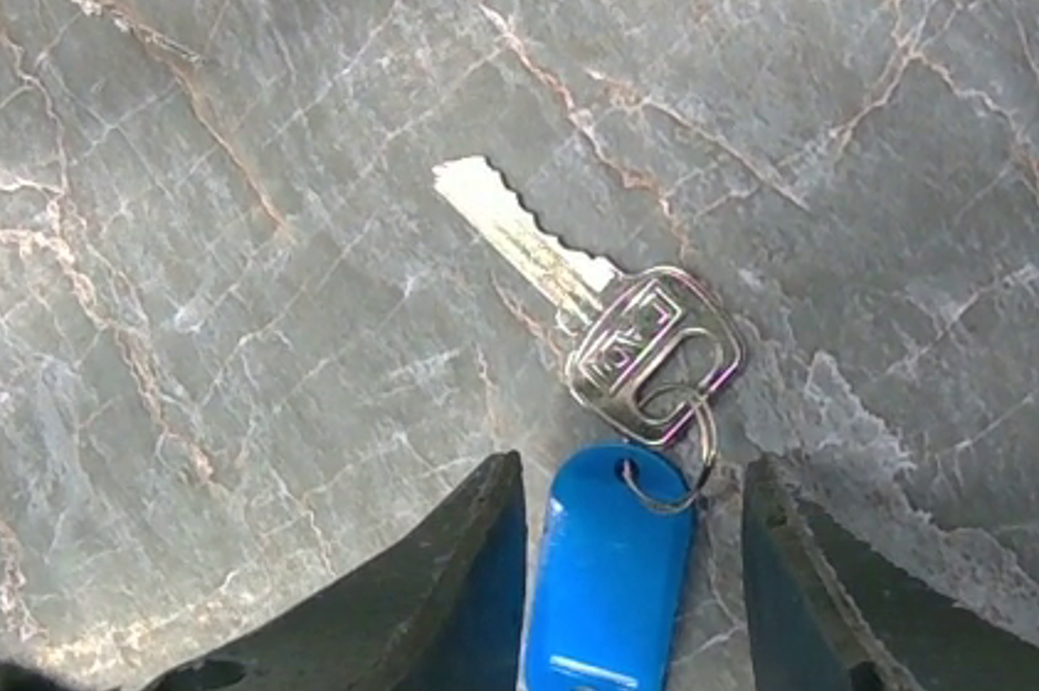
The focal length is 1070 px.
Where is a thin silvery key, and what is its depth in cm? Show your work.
Location: (637, 312)
Edge pixels: (437, 166), (707, 402)
Apparent size = sqrt((707 - 437)^2 + (402 - 166)^2) = 359 px
Physical size ≈ 5.3 cm
Depth = focal length * physical size / apparent size = 1070 * 5.3 / 359 = 15.8 cm
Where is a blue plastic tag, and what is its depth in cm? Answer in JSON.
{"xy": [615, 549], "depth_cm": 15.4}
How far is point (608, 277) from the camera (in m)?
0.155
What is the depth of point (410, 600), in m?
0.092
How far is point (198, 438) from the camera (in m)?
0.179
